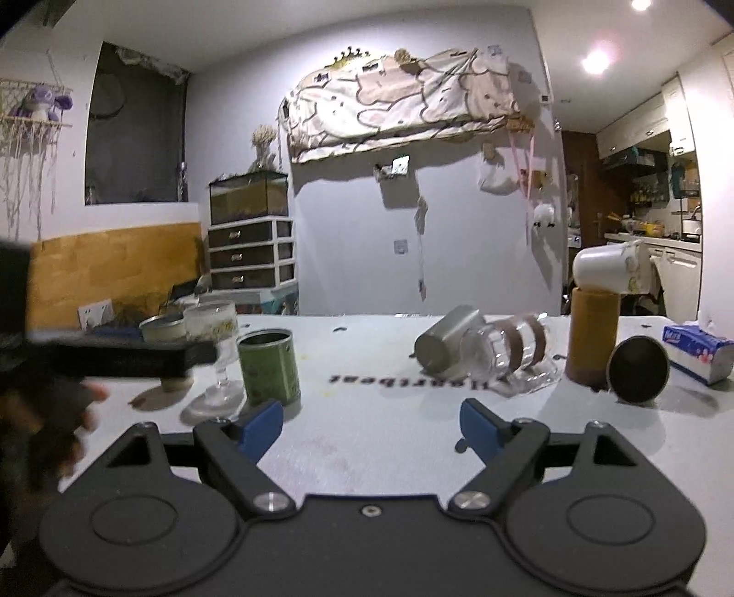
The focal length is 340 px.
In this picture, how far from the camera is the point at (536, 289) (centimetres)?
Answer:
Looks like 119.4 cm.
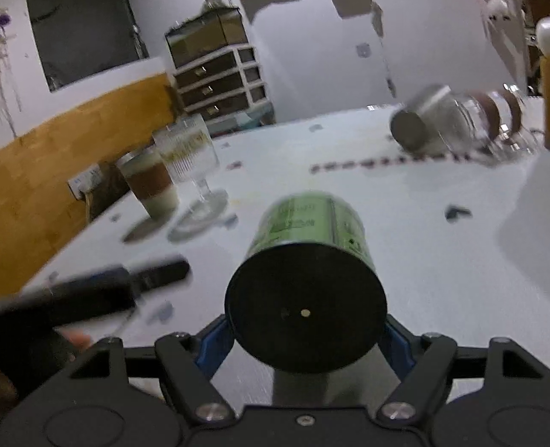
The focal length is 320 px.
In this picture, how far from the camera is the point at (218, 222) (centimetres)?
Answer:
Looks like 37.6 cm.
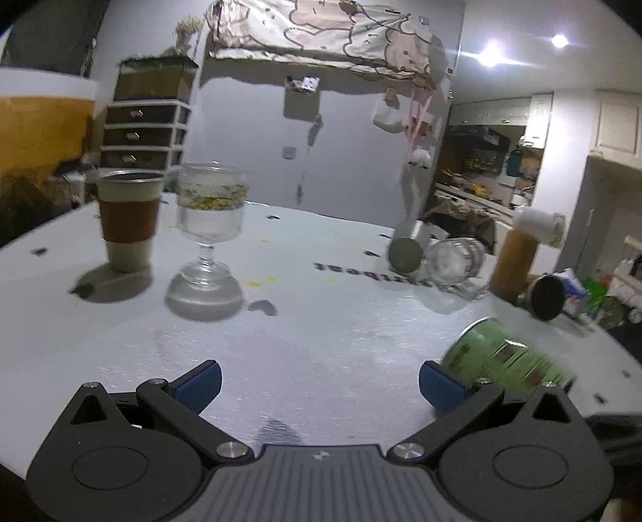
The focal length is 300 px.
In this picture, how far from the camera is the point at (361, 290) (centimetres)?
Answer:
Looks like 36.0 cm.
